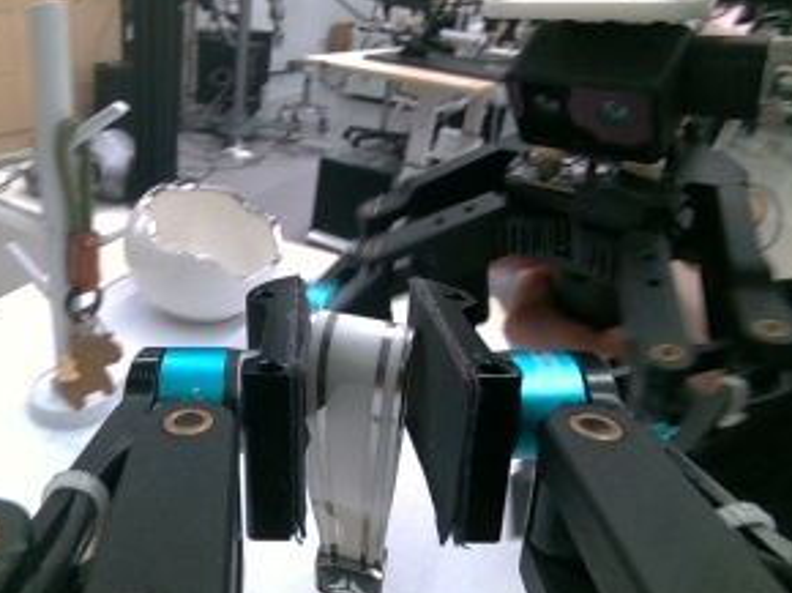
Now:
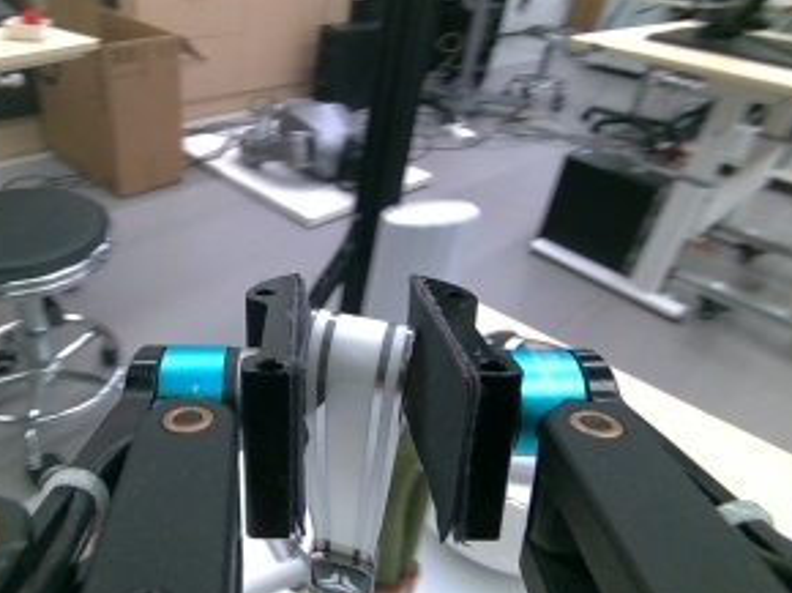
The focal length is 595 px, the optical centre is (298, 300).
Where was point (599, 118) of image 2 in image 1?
[356, 135]
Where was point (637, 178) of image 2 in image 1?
[378, 169]
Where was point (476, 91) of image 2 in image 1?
[250, 119]
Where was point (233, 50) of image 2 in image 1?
[6, 89]
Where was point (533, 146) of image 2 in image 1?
[304, 161]
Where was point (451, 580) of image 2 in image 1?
[169, 335]
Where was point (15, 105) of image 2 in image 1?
out of view
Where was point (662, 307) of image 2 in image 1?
hidden
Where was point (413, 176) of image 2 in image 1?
hidden
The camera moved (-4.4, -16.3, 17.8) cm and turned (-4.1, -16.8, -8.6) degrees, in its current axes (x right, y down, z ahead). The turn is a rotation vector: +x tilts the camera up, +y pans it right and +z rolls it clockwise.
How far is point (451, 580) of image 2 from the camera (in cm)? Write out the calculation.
Same point in image 1: (169, 335)
Lens distortion: small
Corrected for the turn = (169, 335) rotated by (4.1, 16.8, 8.6) degrees = (344, 286)
Parallax in y = 286 - 580 = -294 px
Pixels from centre = 286 - 300 = -14 px
Depth = (focal length * move down - pixels from centre * move ahead) / parallax = (595 * (-16.3) - (-14) * 17.8) / (-294) = (-9698.5 - (-249.2)) / (-294) = -9449.3 / (-294) = 32.1 cm
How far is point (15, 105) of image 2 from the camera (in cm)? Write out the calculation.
Same point in image 1: out of view, so can't triangulate
Depth by eye ≈ 219.5 cm
